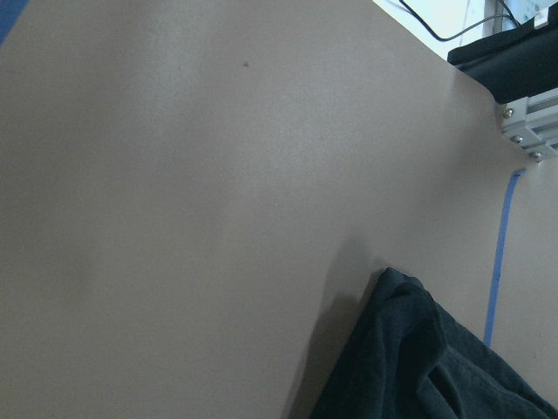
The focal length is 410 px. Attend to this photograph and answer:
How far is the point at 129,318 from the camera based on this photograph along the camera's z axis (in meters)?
0.211

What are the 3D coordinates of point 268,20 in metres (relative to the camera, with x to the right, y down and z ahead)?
(-0.008, -0.130, 0.275)

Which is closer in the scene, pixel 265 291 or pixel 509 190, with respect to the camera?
pixel 265 291

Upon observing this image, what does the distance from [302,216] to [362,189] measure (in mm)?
56

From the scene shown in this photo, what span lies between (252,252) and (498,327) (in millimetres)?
245

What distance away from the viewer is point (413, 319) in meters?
0.252

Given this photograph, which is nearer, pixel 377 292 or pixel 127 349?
pixel 127 349

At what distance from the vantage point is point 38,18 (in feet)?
0.678

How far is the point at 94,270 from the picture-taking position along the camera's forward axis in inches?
8.09

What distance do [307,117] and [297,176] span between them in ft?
0.143

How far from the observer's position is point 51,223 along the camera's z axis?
0.652 ft

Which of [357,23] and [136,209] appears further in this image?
[357,23]

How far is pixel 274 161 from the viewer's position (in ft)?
0.867

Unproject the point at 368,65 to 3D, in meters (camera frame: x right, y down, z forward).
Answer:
(0.069, -0.113, 0.316)

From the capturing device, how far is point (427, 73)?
0.349 meters

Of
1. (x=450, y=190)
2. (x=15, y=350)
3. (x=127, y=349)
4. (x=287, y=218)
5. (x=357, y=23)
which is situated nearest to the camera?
(x=15, y=350)

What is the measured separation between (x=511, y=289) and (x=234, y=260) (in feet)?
0.893

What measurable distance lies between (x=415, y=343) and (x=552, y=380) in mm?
232

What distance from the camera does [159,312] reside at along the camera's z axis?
8.58 inches

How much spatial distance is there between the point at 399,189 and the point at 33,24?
0.257 meters

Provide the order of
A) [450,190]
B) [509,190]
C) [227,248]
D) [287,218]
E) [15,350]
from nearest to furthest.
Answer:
[15,350], [227,248], [287,218], [450,190], [509,190]

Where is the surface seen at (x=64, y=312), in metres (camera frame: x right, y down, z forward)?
(-0.104, 0.049, 0.197)

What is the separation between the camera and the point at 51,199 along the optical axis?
0.200 metres
